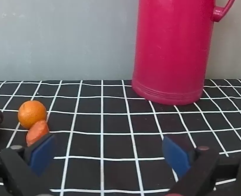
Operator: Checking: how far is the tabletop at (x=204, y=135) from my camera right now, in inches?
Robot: 11.2
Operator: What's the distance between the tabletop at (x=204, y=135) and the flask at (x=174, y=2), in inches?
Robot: 7.5
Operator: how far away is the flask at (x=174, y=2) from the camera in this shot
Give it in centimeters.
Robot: 29.0
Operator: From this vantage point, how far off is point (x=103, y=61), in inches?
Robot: 17.2
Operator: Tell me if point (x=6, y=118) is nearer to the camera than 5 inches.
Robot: Nope.
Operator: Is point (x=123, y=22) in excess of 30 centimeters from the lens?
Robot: Yep.
